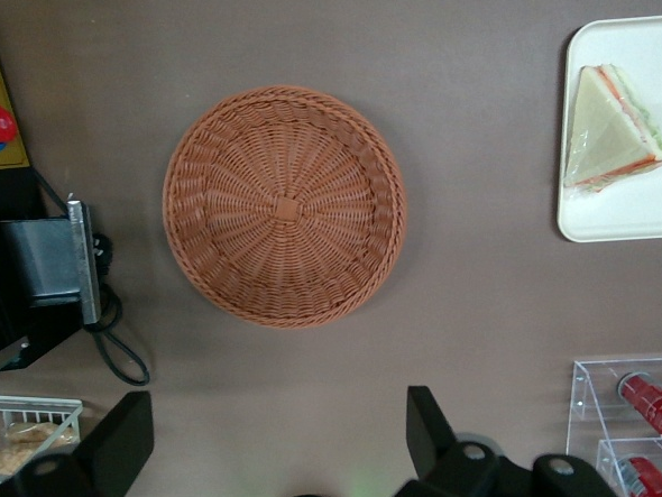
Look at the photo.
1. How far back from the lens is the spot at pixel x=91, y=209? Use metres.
0.592
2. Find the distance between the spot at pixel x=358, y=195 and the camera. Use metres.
0.554
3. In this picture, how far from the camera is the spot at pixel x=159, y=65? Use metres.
0.541
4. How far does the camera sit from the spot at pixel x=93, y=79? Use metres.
0.549
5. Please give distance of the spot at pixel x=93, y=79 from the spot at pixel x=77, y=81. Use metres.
0.021
